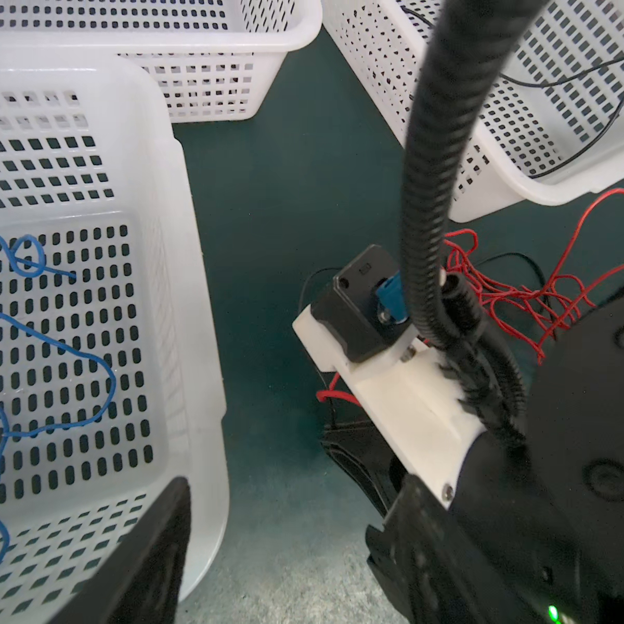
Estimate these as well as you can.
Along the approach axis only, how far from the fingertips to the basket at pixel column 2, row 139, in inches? Approx. 6.9 inches
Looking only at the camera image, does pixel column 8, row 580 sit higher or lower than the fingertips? Lower
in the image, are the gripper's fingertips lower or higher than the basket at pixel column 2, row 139 Lower
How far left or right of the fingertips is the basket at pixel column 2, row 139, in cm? Left 17.6 centimetres
